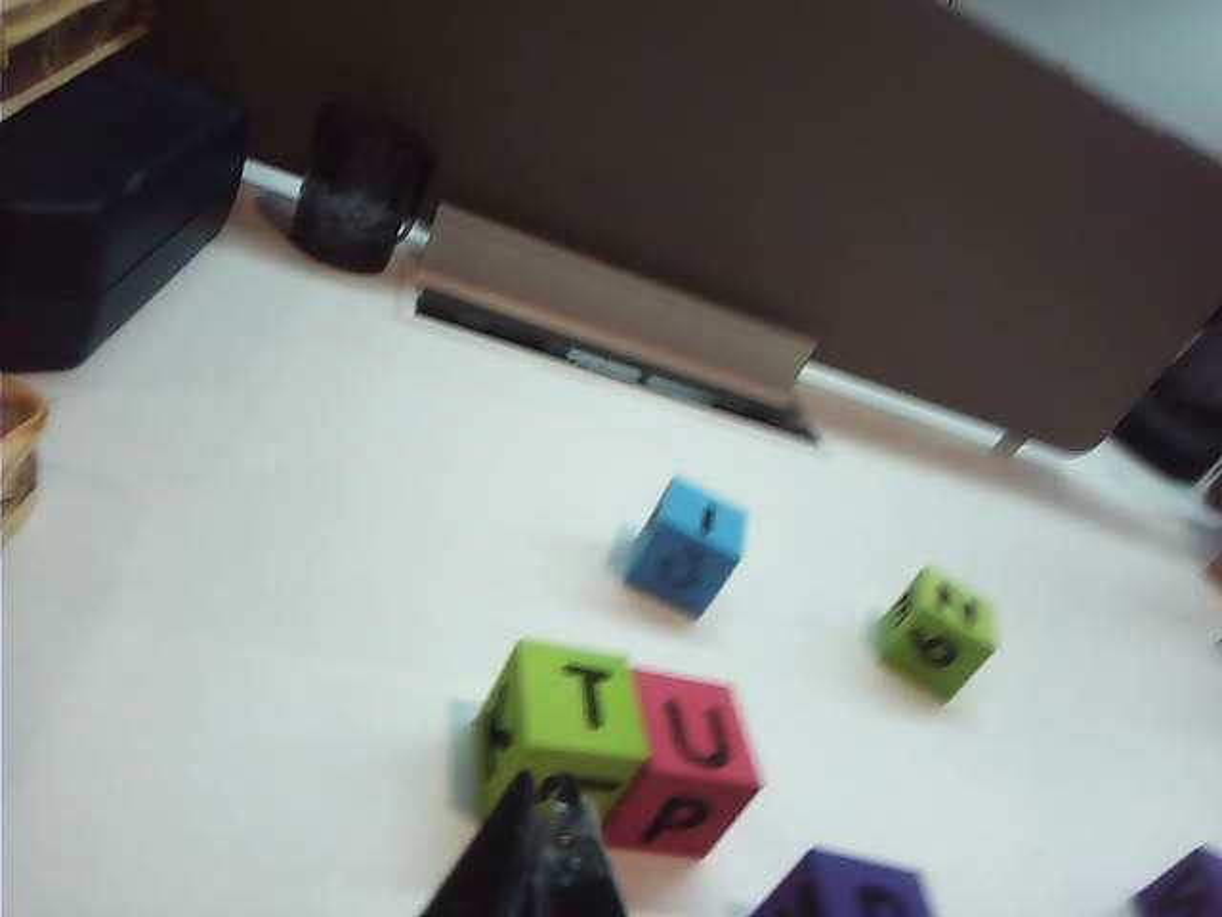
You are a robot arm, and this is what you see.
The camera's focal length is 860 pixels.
1. Please identify which of the purple block at (829, 883) and the blue block at (690, 545) is nearest the camera.
purple block
2. Do you know how wide the blue block at (690, 545) is (cm)? Digits only.
5.3
3. Estimate how far the blue block at (690, 545) lies from the purple block at (829, 883) in the physical scene. Measure in cm. Digits only.
19.3
